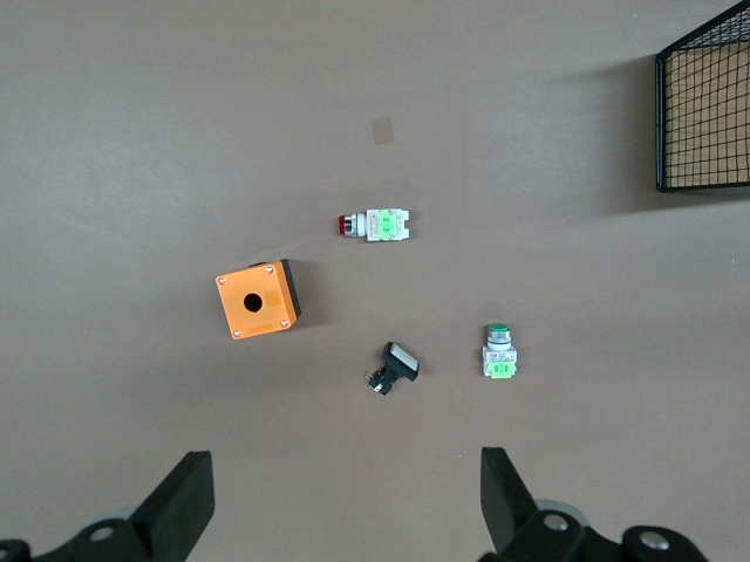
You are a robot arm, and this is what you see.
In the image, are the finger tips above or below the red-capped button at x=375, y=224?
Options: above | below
below

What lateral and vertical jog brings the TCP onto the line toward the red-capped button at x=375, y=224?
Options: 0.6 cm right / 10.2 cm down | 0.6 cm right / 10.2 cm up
0.6 cm right / 10.2 cm up

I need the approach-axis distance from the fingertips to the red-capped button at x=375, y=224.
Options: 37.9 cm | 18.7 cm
37.9 cm

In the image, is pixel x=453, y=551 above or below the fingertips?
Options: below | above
below

